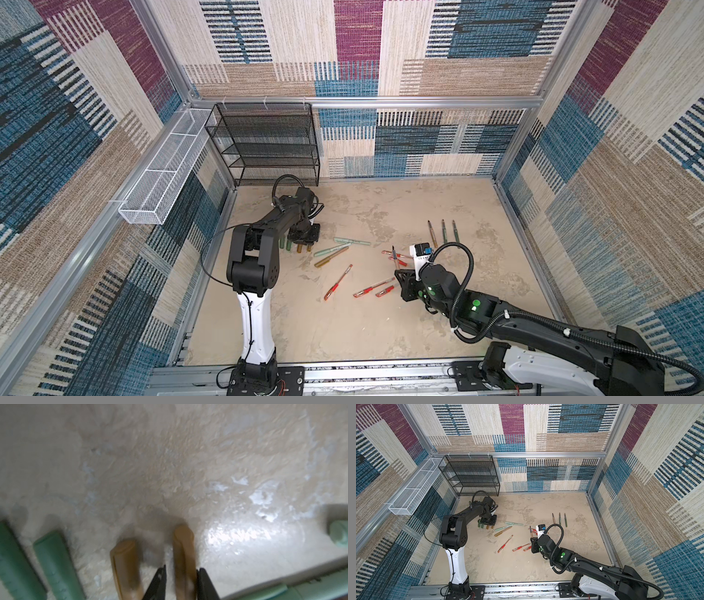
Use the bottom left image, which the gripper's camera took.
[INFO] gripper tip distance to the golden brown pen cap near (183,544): 24 mm
